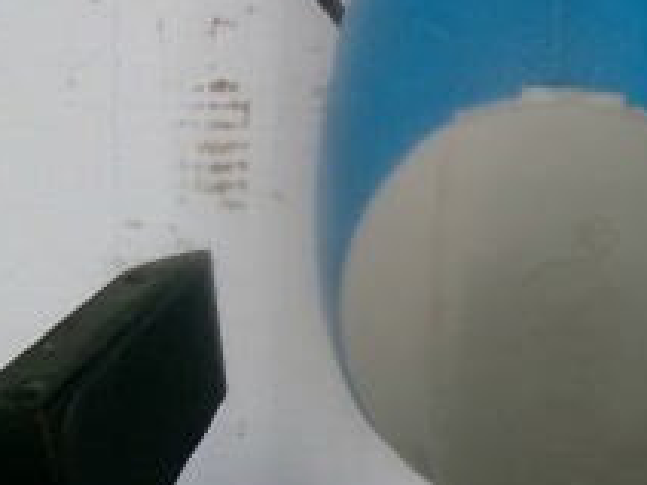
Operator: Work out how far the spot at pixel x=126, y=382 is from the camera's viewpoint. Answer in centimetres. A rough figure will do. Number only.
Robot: 9
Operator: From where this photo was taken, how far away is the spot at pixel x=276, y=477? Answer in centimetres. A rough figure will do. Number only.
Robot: 41
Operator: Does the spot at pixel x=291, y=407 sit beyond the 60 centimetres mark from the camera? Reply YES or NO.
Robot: NO
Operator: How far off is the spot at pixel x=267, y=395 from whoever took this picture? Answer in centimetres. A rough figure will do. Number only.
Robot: 40
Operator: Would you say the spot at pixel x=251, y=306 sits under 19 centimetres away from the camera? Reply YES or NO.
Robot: NO
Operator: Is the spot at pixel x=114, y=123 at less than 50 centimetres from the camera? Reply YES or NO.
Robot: YES
